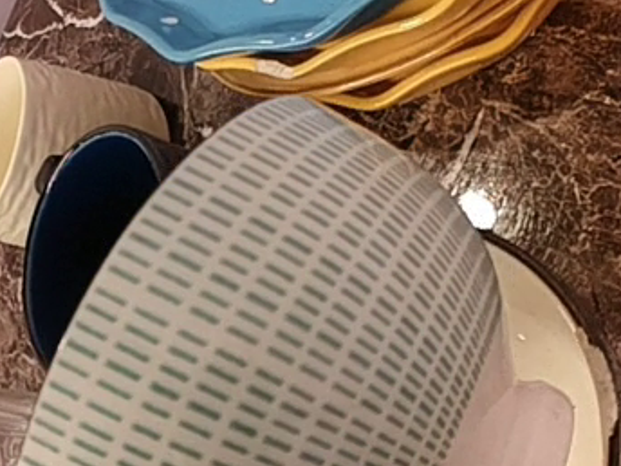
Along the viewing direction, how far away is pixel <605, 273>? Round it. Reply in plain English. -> 7 in, roughly.
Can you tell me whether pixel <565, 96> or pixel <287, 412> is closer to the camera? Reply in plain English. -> The closer one is pixel <287, 412>.
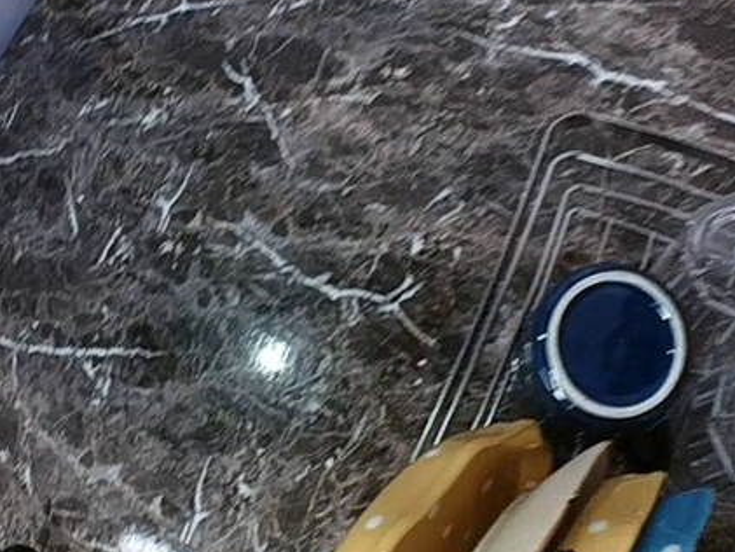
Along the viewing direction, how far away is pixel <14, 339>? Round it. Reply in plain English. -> 21 in, roughly.
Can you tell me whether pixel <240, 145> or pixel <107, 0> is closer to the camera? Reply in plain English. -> The closer one is pixel <240, 145>.
